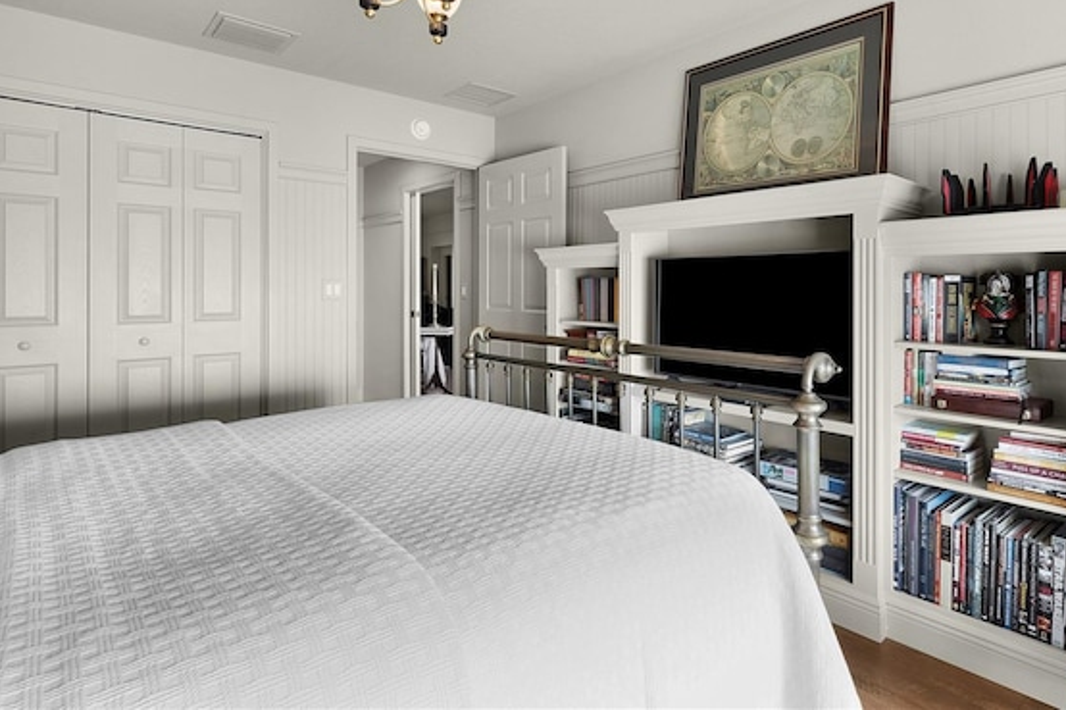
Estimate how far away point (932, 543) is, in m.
2.182
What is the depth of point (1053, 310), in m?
1.957
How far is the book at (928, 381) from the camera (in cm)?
223.2
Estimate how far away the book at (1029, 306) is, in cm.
201.2
